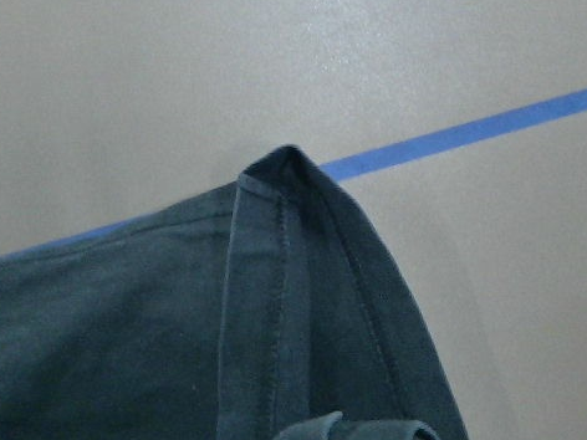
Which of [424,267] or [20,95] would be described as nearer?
[424,267]

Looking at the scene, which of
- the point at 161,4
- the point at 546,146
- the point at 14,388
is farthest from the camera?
the point at 161,4

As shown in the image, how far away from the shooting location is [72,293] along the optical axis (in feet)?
0.77

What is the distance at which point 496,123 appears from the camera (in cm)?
26.1

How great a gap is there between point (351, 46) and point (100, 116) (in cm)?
12.2

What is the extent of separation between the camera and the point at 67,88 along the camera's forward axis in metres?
0.27

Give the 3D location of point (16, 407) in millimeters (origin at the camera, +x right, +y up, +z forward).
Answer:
(-105, -71, 224)

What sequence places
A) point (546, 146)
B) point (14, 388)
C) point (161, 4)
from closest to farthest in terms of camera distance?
point (14, 388) < point (546, 146) < point (161, 4)

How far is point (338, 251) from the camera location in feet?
0.79

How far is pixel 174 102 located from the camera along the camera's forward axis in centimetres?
26.4

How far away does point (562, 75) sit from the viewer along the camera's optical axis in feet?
0.87

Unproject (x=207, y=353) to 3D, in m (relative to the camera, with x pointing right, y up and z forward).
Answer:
(-0.034, -0.052, 0.229)

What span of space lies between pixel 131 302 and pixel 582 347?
0.601 ft

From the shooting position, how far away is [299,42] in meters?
0.27

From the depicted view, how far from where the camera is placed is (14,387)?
0.22 metres

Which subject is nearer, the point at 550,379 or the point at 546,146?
the point at 550,379

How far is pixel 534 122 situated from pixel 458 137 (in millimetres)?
36

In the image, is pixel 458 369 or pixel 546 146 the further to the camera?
pixel 546 146

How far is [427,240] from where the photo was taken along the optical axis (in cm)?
24.7

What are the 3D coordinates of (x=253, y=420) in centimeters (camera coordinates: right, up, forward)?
(-1.5, -7.6, 22.2)

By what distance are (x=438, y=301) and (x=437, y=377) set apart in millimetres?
30

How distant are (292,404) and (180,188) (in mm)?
102

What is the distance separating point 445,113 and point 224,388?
0.504 ft
